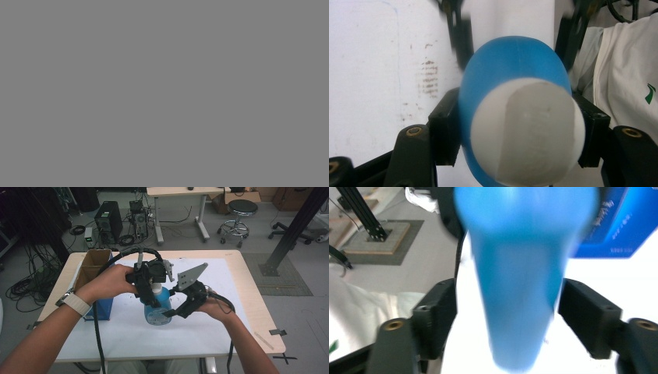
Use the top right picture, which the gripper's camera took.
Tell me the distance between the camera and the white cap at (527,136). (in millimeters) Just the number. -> 62
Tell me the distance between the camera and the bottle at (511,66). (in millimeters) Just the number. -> 72
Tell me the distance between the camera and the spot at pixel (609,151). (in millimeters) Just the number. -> 71
